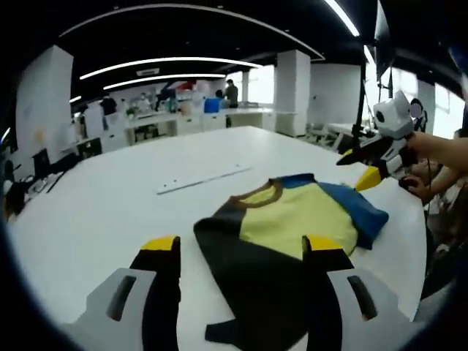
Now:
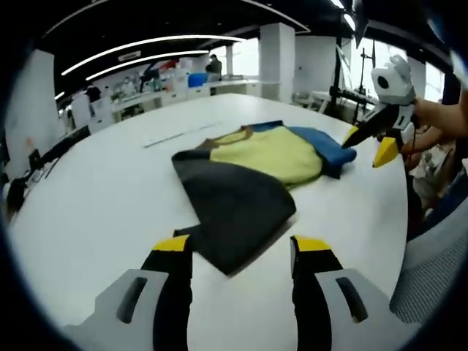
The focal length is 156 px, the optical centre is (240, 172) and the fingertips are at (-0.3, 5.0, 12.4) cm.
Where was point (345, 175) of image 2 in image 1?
[377, 242]
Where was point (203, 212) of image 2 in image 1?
[237, 307]
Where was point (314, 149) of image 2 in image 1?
[350, 217]
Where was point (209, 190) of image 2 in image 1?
[245, 285]
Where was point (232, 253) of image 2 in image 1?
[268, 348]
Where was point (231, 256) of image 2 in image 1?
[266, 349]
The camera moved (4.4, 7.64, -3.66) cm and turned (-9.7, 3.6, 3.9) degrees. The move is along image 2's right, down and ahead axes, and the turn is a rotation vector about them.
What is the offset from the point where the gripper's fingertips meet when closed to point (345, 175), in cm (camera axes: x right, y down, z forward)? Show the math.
In image 1: (377, 242)
Lens distortion: too large to triangulate
Estimated depth ≈ 25.3 cm
Right of the camera ≈ 20.6 cm
Down from the camera ≈ 0.5 cm
Offset = (right, down, depth) - fingertips = (20.6, 0.5, 25.3) - (-0.3, 5.0, 12.4) = (20.9, -4.5, 12.9) cm
Would closing now pinch that exact spot? no
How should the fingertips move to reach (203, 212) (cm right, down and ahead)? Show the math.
In image 1: (237, 307)
Lens distortion: too large to triangulate
Estimated depth ≈ 18.2 cm
Right of the camera ≈ -4.5 cm
Down from the camera ≈ 4.9 cm
Offset = (right, down, depth) - fingertips = (-4.5, 4.9, 18.2) - (-0.3, 5.0, 12.4) = (-4.2, -0.1, 5.8) cm
Would closing now pinch that exact spot? no
